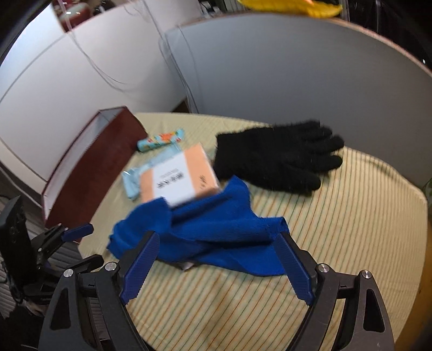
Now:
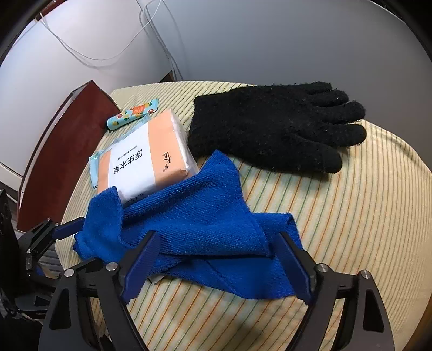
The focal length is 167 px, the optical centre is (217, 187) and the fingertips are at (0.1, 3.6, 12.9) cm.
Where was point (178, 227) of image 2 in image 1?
[208, 226]
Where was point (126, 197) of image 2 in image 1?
[172, 204]
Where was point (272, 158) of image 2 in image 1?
[272, 181]
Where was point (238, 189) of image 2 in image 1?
[248, 202]
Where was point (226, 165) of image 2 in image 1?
[241, 186]
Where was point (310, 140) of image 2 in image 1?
[299, 168]
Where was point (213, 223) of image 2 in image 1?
[232, 223]
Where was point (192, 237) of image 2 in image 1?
[217, 232]
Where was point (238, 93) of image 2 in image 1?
[249, 133]
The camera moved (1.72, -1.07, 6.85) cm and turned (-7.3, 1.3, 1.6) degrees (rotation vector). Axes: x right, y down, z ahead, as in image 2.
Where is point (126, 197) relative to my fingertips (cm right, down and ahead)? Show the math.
In image 1: (172, 204)
Lens distortion: too large to triangulate
Depth ≈ 12.4 cm
Right of the camera ≈ -7.5 cm
Down from the camera ≈ 0.8 cm
From the fingertips = (right, down, depth) − fingertips = (-7.5, 0.8, 12.4) − (0.1, 3.6, 12.9) = (-7.6, -2.8, -0.5) cm
Between the fingers? no
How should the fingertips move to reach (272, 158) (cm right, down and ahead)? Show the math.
In image 1: (272, 181)
Lens distortion: small
Corrected for the turn = (272, 181) rotated by (7.3, -1.3, -1.6) degrees = (268, 158)
Disparity in x = 268 − 272 = -4 px, too small to triangulate
Depth ≈ 13.4 cm
Right of the camera ≈ 4.7 cm
Down from the camera ≈ -2.4 cm
From the fingertips = (right, down, depth) − fingertips = (4.7, -2.4, 13.4) − (0.1, 3.6, 12.9) = (4.6, -6.0, 0.5) cm
Between the fingers? no
